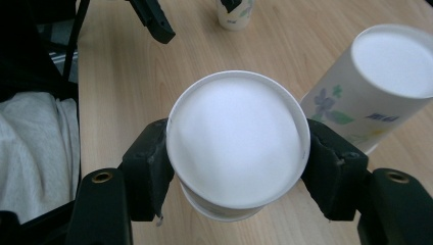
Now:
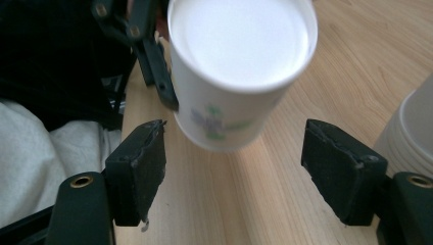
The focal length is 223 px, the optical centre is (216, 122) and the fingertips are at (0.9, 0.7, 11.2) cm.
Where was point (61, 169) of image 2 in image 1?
[25, 147]
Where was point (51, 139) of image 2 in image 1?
[5, 117]
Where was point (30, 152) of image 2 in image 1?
out of view
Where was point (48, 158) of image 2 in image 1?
[8, 139]
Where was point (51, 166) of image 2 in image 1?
[14, 146]
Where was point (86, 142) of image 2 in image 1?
[43, 117]
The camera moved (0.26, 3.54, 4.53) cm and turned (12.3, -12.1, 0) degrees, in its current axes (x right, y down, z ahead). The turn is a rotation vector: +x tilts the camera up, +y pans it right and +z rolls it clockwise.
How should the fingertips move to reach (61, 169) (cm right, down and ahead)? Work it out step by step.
Match in image 1: (25, 147)
Lens distortion: small
Corrected for the turn = (25, 147) rotated by (-12.3, 12.1, 0) degrees = (89, 190)
Parallax in x = 89 - 61 = 28 px
Pixels from centre = 89 - 216 = -127 px
Depth = (focal length * move right - pixels from centre * move ahead) / parallax = (223 * 0.26 - (-127) * 4.53) / 28 = (57.98 - (-575.31)) / 28 = 633.29 / 28 = 22.6 cm
Right of the camera ~ -15.8 cm
Down from the camera ~ 4.9 cm
From the fingertips = (right, down, depth) - fingertips = (-15.8, 4.9, 22.6) - (0.9, 0.7, 11.2) = (-16.7, 4.2, 11.4) cm
Is that point where the fingertips would close? no
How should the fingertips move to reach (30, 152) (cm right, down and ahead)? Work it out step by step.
Match in image 1: out of view, so can't triangulate
Depth by eye ~ 22.6 cm
Right of the camera ~ -19.1 cm
Down from the camera ~ 3.1 cm
From the fingertips = (right, down, depth) - fingertips = (-19.1, 3.1, 22.6) - (0.9, 0.7, 11.2) = (-20.0, 2.4, 11.4) cm
Is that point where the fingertips would close? no
